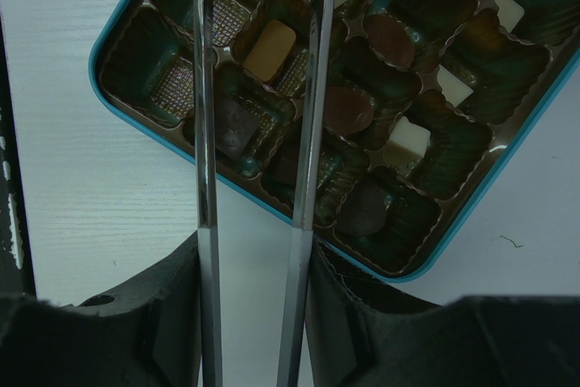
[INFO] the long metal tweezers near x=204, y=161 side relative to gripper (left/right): Left
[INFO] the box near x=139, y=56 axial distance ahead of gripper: 0.08 m
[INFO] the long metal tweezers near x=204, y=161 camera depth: 0.11 m
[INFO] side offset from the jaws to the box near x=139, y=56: Left 0.06 m
